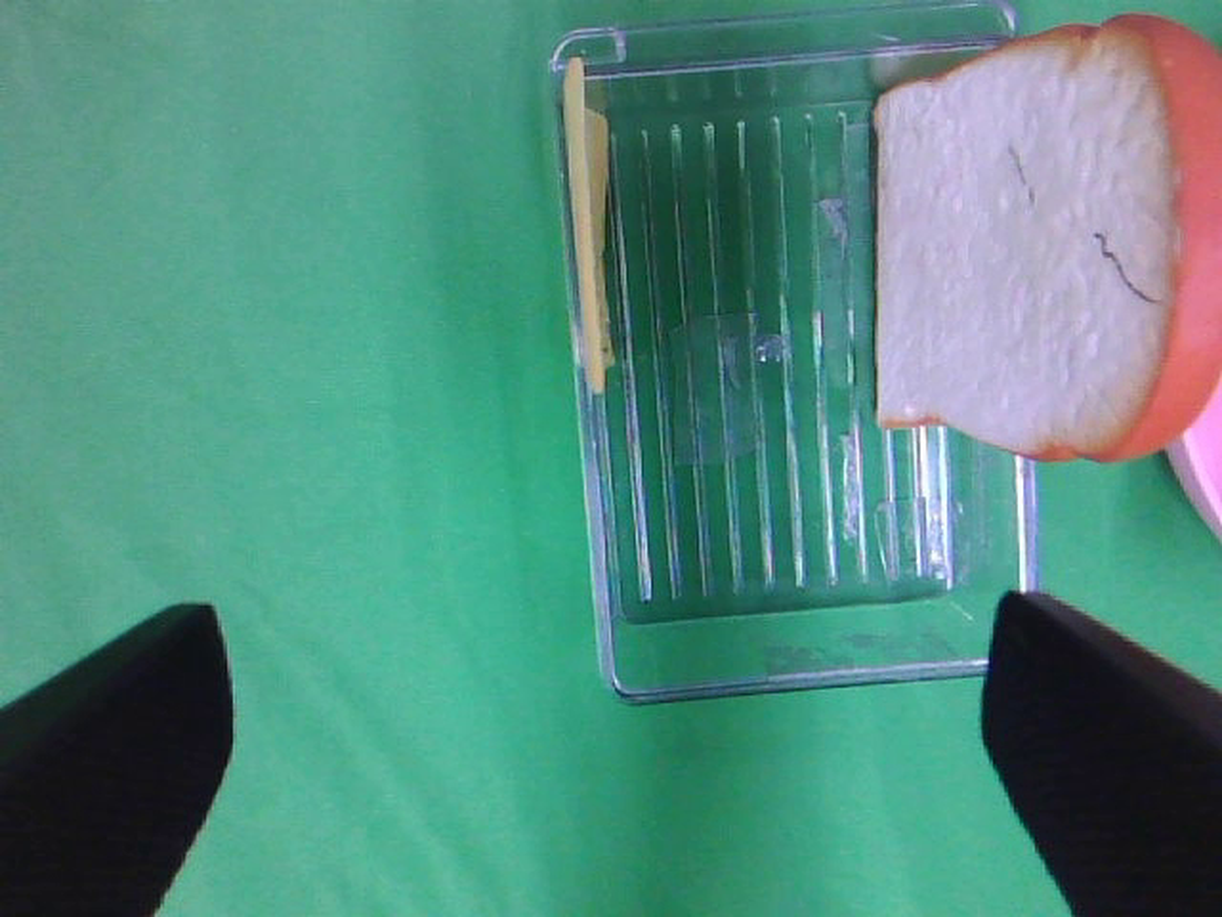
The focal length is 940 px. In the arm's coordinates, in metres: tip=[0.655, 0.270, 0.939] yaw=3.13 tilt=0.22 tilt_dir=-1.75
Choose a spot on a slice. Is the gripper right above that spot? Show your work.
Slice: at (1051, 186)
Going straight down, the gripper lands at: (573, 423)
Offset right in the picture ≈ 0.110 m
Offset up in the picture ≈ 0.072 m
Picture right, in the arm's axes = (cos(yaw), sin(yaw)) = (cos(3.13), sin(3.13)) = (-1.000, 0.012)
Picture up, in the arm's axes = (-sin(yaw), cos(yaw)) = (-0.012, -1.000)
Move = offset right × picture right + offset up × picture up = 0.110 × (-1.000, 0.012) + 0.072 × (-0.012, -1.000) = (-0.111, -0.071) m
New position = tip + move = (0.655, 0.270) + (-0.111, -0.071) = (0.544, 0.199) m
Length of the move = √((-0.111)² + (-0.071)²) = 0.132 m
Lined up (within 0.02 m)? 0.132 ≥ 0.02, so no
